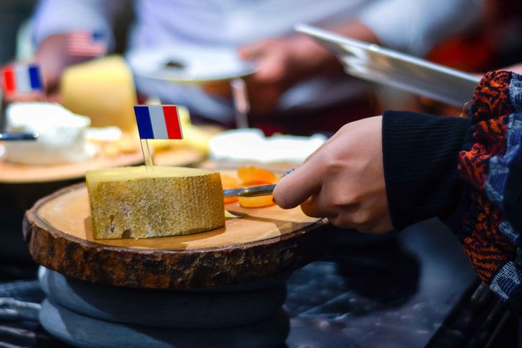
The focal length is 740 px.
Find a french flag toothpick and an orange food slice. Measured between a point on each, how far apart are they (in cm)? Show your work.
French flag toothpick: at (158, 122), depth ~ 60.2 cm
Orange food slice: at (255, 174), depth ~ 66.8 cm
Difference across the image ~ 8.9 cm
Depth difference = 66.8 - 60.2 = 6.6 cm
Total distance = sqrt(difference across the image**2 + depth difference**2) = sqrt(8.9**2 + 6.6**2) = 11.1 cm
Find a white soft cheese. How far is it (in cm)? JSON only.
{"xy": [262, 146], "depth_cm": 92.0}
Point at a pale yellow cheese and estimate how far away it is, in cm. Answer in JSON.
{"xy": [154, 202], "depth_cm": 58.9}
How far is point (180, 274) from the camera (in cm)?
55.2
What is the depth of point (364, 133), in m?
0.543
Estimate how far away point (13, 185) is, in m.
0.794
